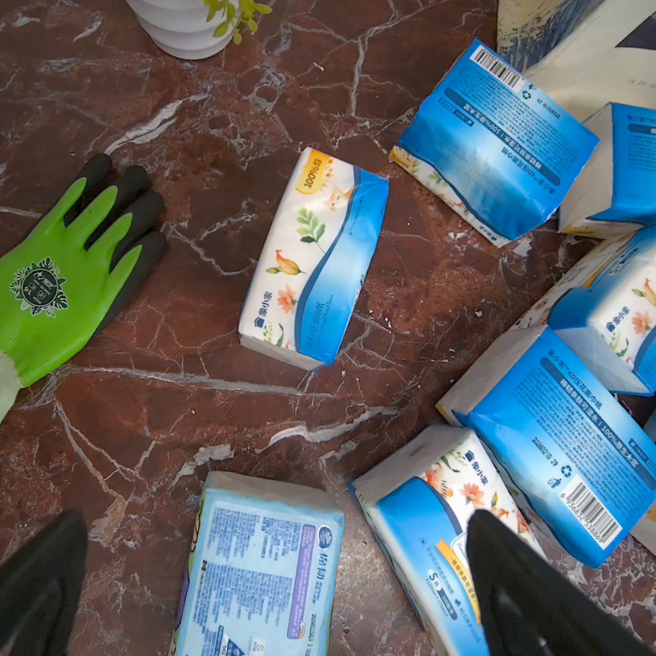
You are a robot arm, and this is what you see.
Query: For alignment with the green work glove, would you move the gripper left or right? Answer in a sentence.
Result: Pretty sure it's left.
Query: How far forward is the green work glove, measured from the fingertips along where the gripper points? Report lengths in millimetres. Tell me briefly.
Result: Estimated 221 millimetres.
